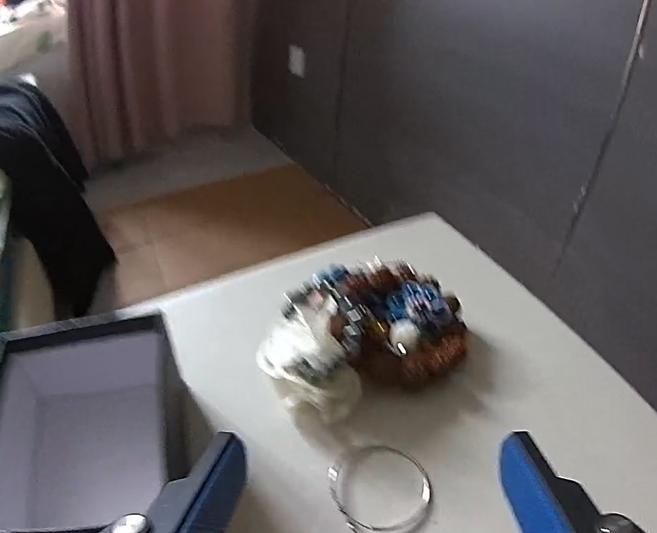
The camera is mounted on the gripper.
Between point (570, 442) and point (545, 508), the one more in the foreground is point (545, 508).
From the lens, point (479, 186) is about 31 inches away.
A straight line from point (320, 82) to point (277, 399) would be 45 inches long.
